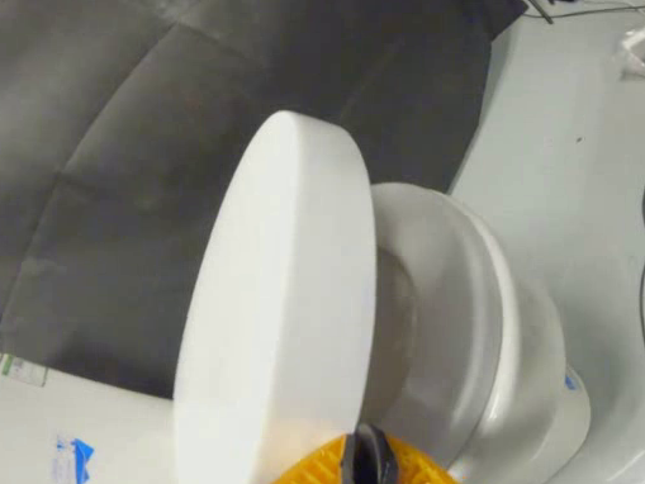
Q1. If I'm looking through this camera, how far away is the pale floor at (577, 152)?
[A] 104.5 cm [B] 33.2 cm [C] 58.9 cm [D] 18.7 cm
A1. C

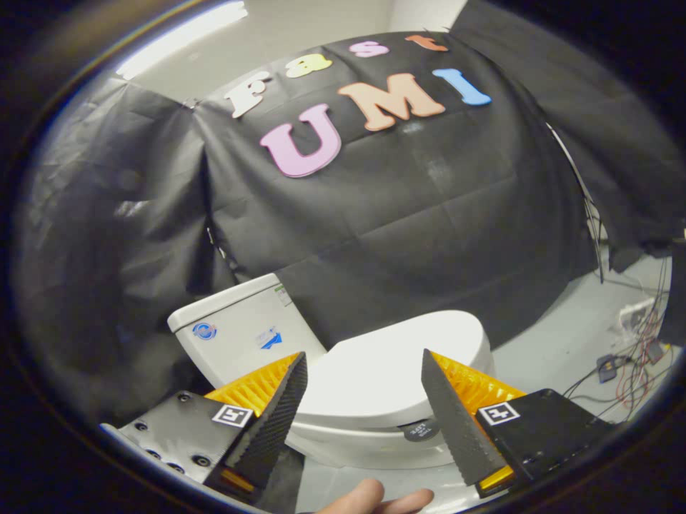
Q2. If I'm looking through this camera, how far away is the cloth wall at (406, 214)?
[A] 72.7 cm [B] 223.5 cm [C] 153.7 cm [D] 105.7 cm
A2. A

